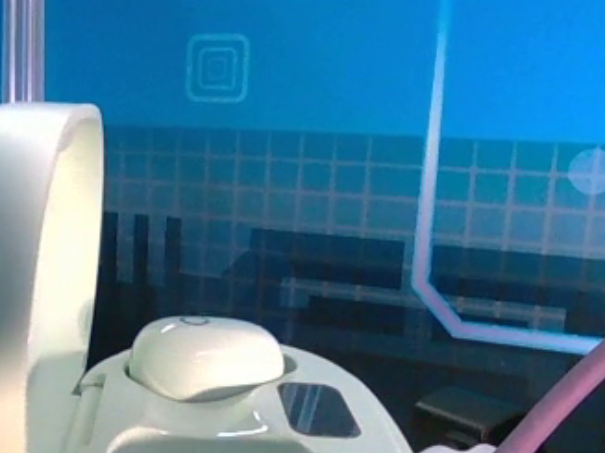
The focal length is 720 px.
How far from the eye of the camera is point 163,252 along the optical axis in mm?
861

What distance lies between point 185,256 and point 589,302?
43.9cm

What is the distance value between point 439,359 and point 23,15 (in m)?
0.634

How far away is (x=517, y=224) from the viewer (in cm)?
75.0

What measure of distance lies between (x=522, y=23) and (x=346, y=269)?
302mm

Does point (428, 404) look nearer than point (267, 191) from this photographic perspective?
Yes

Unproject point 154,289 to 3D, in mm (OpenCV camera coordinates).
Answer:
(-181, 77, 867)

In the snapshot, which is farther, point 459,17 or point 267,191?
point 267,191

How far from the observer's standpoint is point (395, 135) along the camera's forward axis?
0.778m

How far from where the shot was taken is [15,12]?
2.821ft

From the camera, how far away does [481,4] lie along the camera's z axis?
74.5 centimetres

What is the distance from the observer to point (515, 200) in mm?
749

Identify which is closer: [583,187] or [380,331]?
[583,187]

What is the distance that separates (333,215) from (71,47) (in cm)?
38.6

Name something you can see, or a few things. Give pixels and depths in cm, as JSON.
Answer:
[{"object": "lid", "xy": [8, 307], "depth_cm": 5.2}]

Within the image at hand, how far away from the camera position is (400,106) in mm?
774

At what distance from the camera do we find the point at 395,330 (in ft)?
2.587

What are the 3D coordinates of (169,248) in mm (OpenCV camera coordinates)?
(-161, 27, 858)
